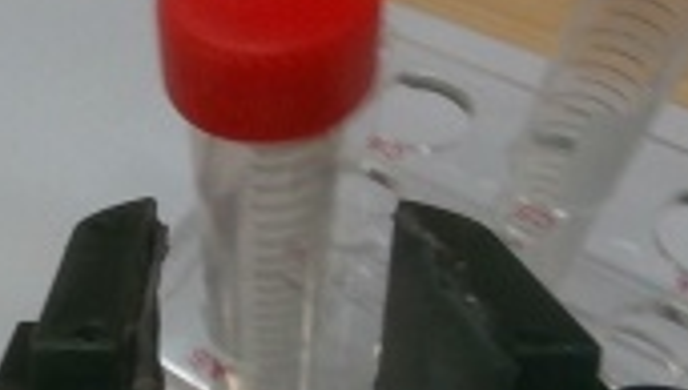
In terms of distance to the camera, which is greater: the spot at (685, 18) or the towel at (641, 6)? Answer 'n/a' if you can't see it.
n/a
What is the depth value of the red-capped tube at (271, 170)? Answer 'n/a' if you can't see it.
Roughly 8.6 centimetres.
